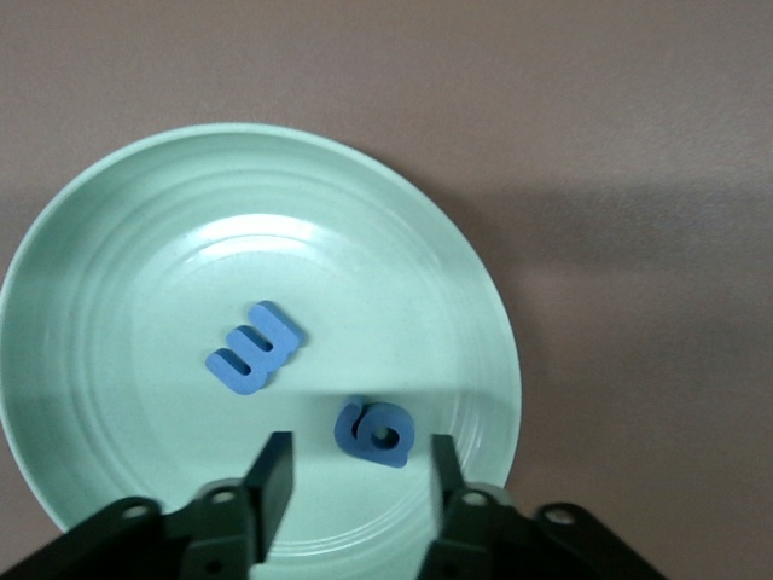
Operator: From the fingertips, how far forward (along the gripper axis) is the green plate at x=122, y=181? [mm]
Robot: ~13 millimetres
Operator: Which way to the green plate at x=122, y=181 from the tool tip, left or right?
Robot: Left
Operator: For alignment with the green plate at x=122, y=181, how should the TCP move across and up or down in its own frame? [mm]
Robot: Left: 86 millimetres; up: 103 millimetres
